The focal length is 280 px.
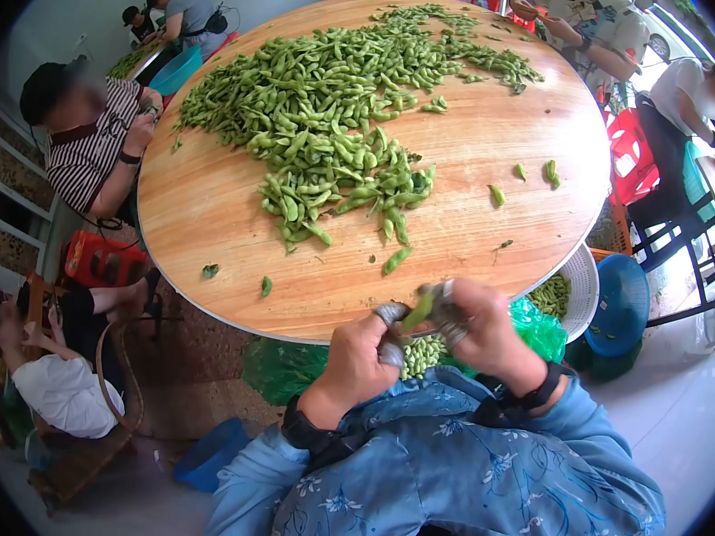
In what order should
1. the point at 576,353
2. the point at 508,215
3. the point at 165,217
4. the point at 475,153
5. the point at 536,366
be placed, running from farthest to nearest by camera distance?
the point at 576,353 → the point at 165,217 → the point at 475,153 → the point at 508,215 → the point at 536,366

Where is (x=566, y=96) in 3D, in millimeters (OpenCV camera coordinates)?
(448, -364, 371)

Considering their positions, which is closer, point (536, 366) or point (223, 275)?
point (536, 366)

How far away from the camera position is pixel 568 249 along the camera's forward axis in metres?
0.302

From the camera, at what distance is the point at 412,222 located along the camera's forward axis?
0.349m

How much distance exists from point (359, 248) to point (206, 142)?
424mm

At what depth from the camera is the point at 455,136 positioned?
0.378 metres

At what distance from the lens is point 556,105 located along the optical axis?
36.7 centimetres

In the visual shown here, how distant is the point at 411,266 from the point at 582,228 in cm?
27.1

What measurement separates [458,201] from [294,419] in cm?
33.2

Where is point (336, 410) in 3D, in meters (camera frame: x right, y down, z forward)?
(-0.021, 0.142, 0.248)

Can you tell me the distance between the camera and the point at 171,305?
1.251 meters

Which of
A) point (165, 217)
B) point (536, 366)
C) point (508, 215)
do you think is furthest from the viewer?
point (165, 217)

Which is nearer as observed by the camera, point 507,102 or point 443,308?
point 443,308

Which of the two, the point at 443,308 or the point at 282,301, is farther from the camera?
the point at 282,301

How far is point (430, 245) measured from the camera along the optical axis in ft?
1.103

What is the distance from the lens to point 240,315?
0.354 meters

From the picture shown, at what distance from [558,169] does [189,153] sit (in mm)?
712

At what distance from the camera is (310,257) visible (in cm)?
35.9

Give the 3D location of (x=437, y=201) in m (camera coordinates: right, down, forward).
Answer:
(0.107, -0.089, 0.351)

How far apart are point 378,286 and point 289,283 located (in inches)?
4.60

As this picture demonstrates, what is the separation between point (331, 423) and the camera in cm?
24.7

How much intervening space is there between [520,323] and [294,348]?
0.428 m
